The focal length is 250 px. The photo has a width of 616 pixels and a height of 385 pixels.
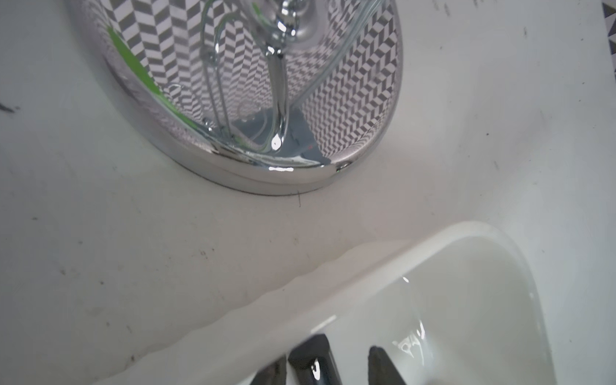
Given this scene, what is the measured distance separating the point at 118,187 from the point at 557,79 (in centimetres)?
40.4

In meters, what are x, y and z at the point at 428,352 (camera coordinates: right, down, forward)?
(0.082, 0.102, 0.157)

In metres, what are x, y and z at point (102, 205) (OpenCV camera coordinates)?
(-0.081, 0.006, 0.100)

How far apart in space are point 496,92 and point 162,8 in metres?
0.252

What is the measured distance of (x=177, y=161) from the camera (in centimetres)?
11.2

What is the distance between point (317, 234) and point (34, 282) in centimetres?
11.3

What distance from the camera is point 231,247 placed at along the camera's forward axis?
0.382 feet

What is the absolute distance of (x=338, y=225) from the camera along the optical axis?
5.49 inches

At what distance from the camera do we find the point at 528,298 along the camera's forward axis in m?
0.106

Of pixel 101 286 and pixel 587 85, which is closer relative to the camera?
pixel 101 286

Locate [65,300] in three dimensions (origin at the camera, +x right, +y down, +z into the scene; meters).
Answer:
(-0.090, 0.038, 0.091)

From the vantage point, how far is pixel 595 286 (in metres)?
0.278

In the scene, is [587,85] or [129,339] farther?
[587,85]

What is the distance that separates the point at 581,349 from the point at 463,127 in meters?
0.287

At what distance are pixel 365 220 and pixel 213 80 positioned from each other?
10.3 cm

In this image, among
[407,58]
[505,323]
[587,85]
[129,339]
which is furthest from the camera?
[587,85]

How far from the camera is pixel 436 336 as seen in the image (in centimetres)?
15.7

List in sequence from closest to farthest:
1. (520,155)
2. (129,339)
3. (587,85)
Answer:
(129,339)
(520,155)
(587,85)

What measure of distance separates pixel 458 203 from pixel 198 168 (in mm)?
181

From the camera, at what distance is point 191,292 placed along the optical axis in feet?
0.351

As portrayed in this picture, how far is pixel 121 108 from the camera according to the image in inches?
4.09

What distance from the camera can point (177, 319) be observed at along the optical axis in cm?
10.3

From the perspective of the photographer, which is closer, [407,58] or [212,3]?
[212,3]
